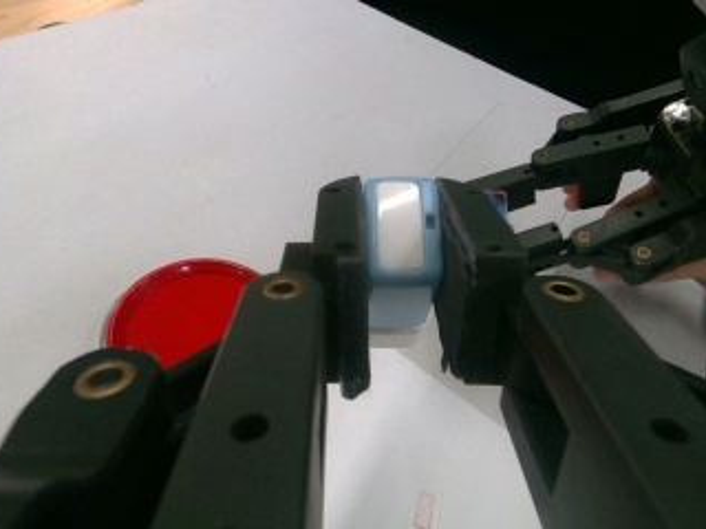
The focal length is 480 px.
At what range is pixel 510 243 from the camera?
8.5 cm

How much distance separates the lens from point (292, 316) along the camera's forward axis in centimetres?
7.2

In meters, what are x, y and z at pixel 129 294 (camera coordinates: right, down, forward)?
(-0.096, 0.013, 0.208)

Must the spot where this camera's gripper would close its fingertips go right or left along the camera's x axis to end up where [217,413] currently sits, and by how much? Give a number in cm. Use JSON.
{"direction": "left", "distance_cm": 2.3}

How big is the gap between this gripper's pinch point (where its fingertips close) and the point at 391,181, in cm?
1.4

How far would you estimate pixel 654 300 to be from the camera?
0.29m

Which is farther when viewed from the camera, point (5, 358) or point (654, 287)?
point (654, 287)

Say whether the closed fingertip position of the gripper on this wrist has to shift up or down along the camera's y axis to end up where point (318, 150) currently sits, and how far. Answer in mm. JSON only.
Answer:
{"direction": "up", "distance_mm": 72}

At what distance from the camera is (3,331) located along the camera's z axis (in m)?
0.20

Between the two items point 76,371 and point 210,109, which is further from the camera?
point 210,109

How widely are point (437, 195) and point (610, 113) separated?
0.15 m

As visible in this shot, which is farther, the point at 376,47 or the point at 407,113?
the point at 376,47

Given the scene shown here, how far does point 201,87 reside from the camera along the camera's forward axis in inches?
13.52

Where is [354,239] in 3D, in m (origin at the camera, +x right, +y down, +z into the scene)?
(0.000, -0.005, 0.090)

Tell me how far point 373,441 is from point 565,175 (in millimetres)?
148

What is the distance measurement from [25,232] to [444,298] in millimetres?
228

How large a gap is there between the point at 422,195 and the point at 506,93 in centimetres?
37.7

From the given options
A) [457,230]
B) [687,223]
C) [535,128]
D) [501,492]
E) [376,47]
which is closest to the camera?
[457,230]

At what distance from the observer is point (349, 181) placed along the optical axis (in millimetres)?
113

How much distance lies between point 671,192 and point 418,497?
0.522 feet

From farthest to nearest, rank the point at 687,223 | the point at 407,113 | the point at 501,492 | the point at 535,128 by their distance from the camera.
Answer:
the point at 535,128 → the point at 407,113 → the point at 501,492 → the point at 687,223

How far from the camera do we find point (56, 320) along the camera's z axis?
212mm

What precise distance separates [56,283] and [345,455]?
153 mm

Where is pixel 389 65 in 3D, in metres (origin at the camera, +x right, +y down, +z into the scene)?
(0.033, -0.177, 0.422)

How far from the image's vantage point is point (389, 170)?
12.82 inches

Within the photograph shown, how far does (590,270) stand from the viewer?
0.30 m

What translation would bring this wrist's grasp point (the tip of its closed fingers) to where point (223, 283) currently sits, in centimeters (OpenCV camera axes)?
(-6.7, 1.3, 11.8)
